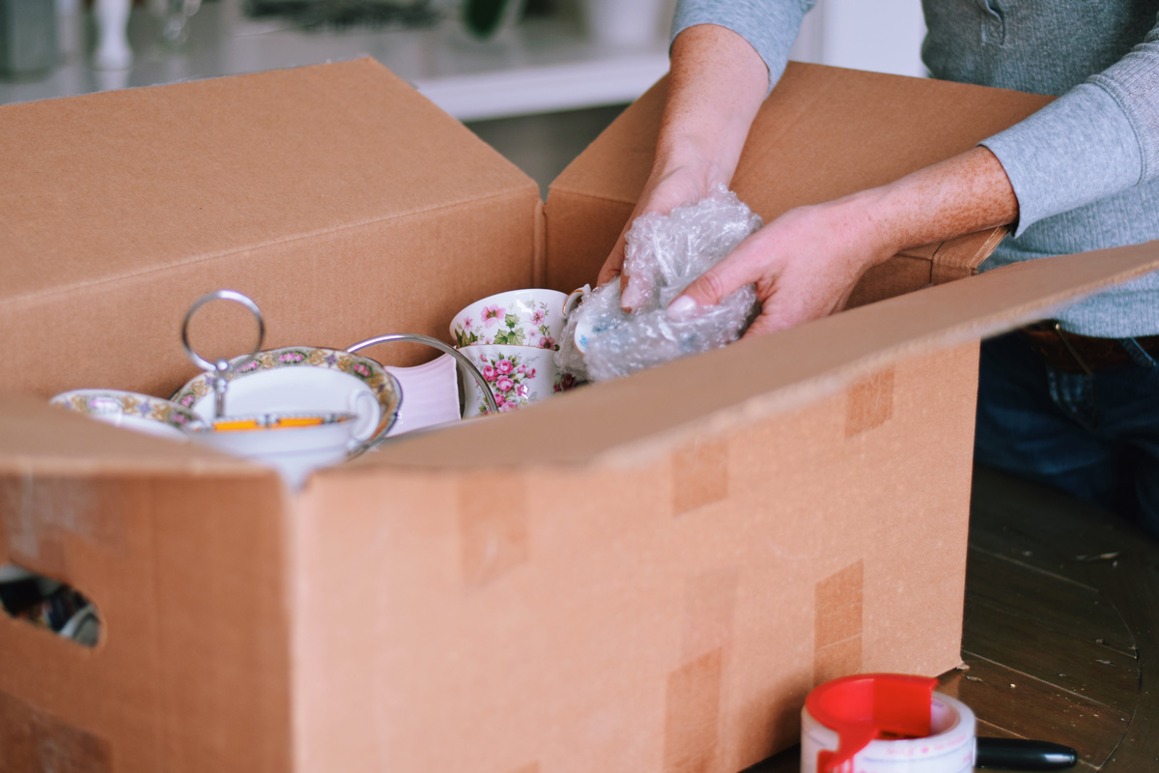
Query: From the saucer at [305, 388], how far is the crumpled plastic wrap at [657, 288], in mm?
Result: Approx. 253 mm.
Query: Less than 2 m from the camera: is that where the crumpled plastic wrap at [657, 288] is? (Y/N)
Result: Y.
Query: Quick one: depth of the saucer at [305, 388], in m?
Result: Approx. 1.131 m.
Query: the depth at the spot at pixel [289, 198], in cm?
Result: Approx. 120.8 cm.
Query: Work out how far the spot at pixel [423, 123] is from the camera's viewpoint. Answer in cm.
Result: Approx. 135.1 cm.
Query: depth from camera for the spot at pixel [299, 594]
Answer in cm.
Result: Approx. 80.1 cm.
